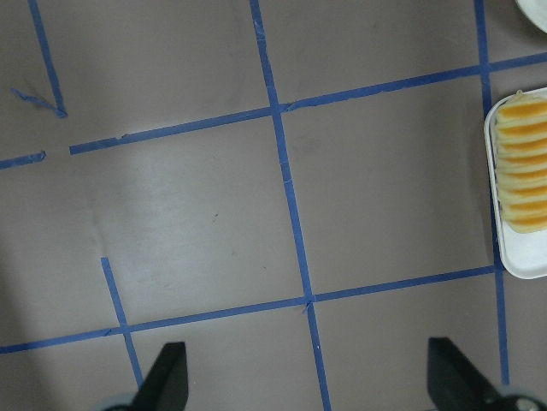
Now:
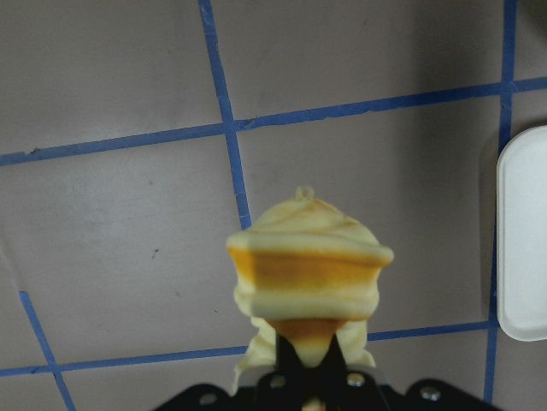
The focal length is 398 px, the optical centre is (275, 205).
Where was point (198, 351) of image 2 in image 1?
[250, 306]
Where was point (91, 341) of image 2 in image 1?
[158, 301]
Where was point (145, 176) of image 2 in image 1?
[209, 152]
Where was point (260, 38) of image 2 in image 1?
[297, 42]
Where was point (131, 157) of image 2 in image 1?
[199, 138]
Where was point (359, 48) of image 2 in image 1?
[371, 45]
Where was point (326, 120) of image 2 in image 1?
[349, 100]
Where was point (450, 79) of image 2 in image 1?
[441, 64]
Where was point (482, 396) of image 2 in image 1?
[498, 339]
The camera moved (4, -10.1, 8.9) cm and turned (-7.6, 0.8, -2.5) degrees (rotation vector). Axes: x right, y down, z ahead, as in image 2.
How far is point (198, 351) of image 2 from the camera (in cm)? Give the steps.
Same point in image 1: (250, 306)
Lens distortion: small
Corrected for the turn = (250, 306) rotated by (7.6, -0.8, 2.5) degrees = (242, 250)
Parallax in y = 250 − 351 = -101 px
Pixels from centre = 250 − 205 = 45 px
Depth = (focal length × move down − pixels from centre × move ahead) / parallax = (398 × (-10.1) − 45 × 8.9) / (-101) = (-4019.8 − 400.5) / (-101) = -4420.3 / (-101) = 43.8 cm
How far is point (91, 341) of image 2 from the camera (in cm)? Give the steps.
Same point in image 1: (158, 301)
Lens distortion: small
Corrected for the turn = (158, 301) rotated by (7.6, -0.8, 2.5) degrees = (152, 242)
Parallax in y = 242 − 341 = -99 px
Pixels from centre = 242 − 205 = 37 px
Depth = (focal length × move down − pixels from centre × move ahead) / parallax = (398 × (-10.1) − 37 × 8.9) / (-99) = (-4019.8 − 329.3) / (-99) = -4349.1 / (-99) = 43.9 cm
